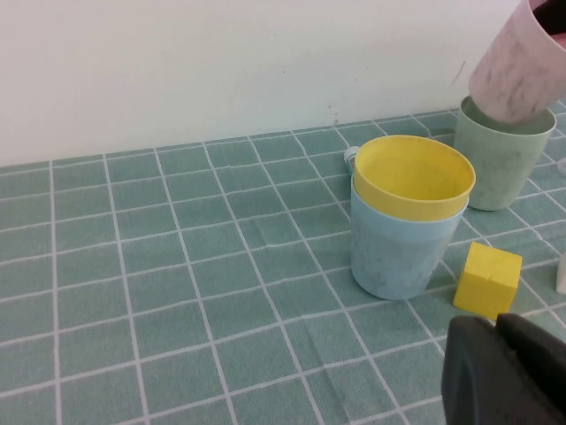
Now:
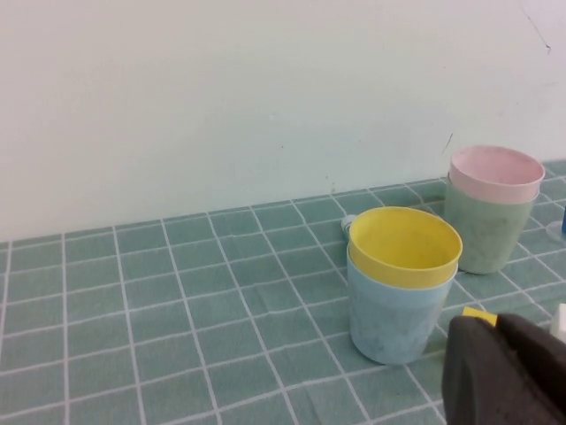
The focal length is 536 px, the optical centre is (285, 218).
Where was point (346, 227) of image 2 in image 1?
[349, 159]
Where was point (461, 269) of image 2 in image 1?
[469, 204]
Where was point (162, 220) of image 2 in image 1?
[155, 149]
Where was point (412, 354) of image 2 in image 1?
[415, 289]
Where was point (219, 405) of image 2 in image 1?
[215, 338]
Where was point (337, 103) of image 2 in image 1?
[343, 23]
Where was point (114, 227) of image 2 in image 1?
[105, 155]
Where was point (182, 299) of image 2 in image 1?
[176, 231]
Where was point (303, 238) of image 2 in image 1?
[304, 170]
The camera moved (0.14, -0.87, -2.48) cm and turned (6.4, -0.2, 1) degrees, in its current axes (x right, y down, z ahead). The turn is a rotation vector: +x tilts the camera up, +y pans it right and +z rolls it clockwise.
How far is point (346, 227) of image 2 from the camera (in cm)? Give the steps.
Same point in image 1: (349, 159)
Lens distortion: small
Corrected for the turn = (349, 159) rotated by (-6.4, 0.2, -1) degrees = (350, 218)
Disparity in y = 218 − 227 = -9 px, too small to triangulate
Depth by eye ≈ 57.3 cm
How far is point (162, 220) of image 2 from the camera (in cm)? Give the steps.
Same point in image 1: (155, 149)
Lens distortion: small
Corrected for the turn = (155, 149) rotated by (-6.4, 0.2, -1) degrees = (157, 212)
Disparity in y = 212 − 220 = -8 px, too small to triangulate
Depth by eye ≈ 59.9 cm
